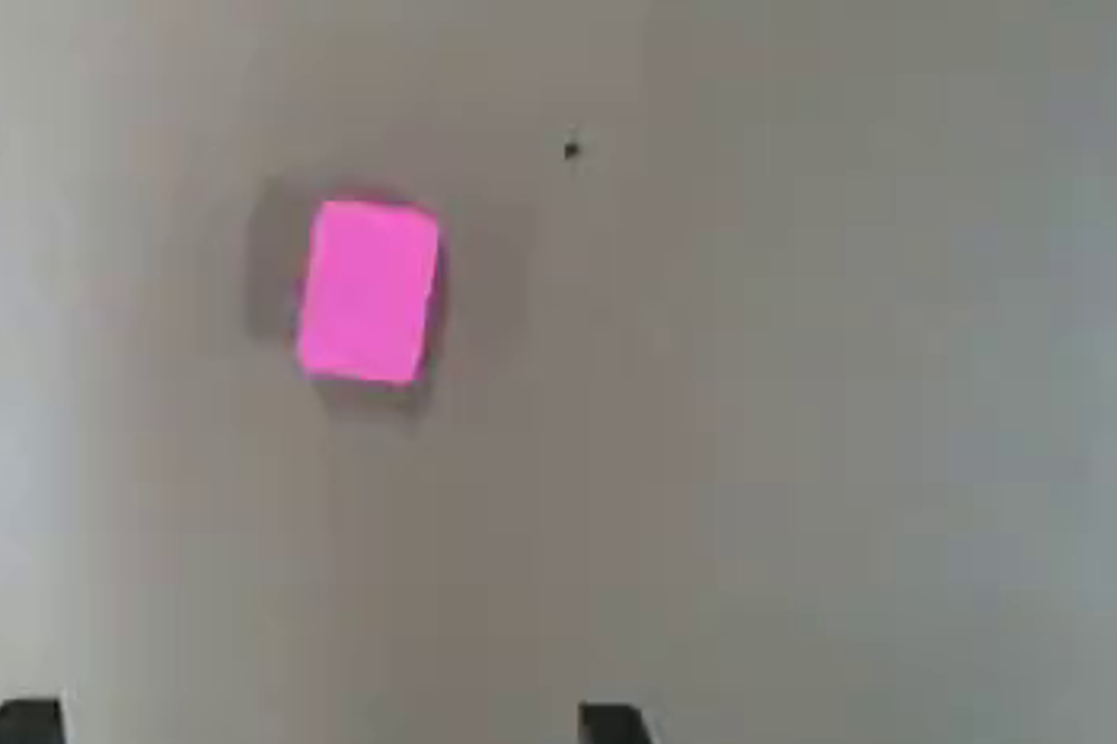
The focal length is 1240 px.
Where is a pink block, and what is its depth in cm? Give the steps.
Location: (374, 257)
Edges: (357, 377), (380, 207)
Apparent size = √((380 - 357)² + (377 - 207)²) = 172 px
True size ≈ 3.3 cm
Distance = focal length × true size / apparent size = 1240 × 3.3 / 172 = 23.8 cm
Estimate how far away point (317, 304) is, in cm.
23.5
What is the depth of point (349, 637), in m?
0.255
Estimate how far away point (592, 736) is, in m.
0.133
